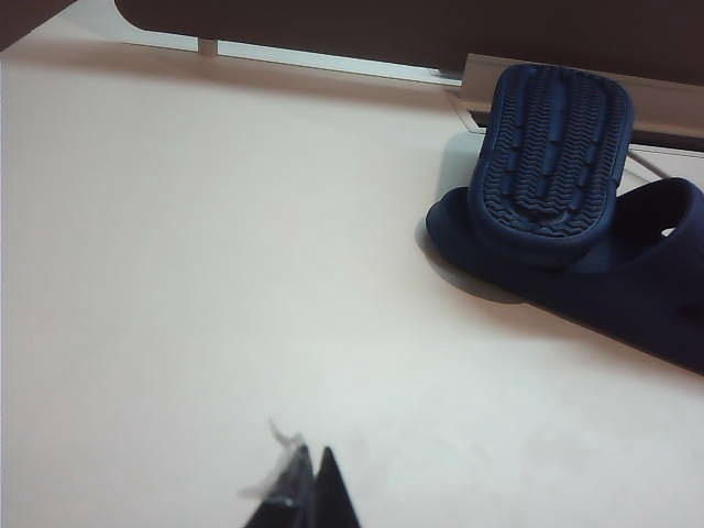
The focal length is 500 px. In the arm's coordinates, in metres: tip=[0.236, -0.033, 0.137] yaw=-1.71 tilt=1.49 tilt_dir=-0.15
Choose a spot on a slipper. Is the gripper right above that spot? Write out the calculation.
Slipper: at (548, 171)
Spot straight below the gripper: below the image
Gap right in the image ≈ 0.141 m
Gap up in the image ≈ 0.268 m
Image right, in the arm's axes = (cos(yaw), sin(yaw)) = (cos(-1.71), sin(-1.71)) = (-0.139, -0.990)
Image up, in the arm's axes = (-sin(yaw), cos(yaw)) = (0.990, -0.139)
Move = gap right × image right + gap up × image up = 0.141 × (-0.139, -0.990) + 0.268 × (0.990, -0.139) = (0.246, -0.177) m
Target = tip + move = (0.236, -0.033) + (0.246, -0.177) = (0.482, -0.210) m
Length of the move = √(0.246² + (-0.177)²) = 0.303 m
Lined up (within 0.02 m)? 0.303 ≥ 0.02, so no
